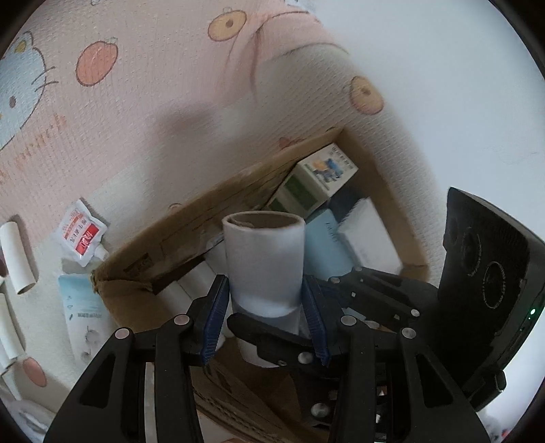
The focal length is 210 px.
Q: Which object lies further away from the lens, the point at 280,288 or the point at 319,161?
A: The point at 319,161
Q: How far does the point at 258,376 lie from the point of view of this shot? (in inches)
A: About 9.5 in
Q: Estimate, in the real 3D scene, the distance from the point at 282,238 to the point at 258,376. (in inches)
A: About 9.8 in
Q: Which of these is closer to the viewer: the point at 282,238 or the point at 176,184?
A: The point at 282,238
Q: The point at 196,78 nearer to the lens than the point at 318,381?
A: No
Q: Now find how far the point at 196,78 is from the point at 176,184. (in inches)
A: About 7.3 in
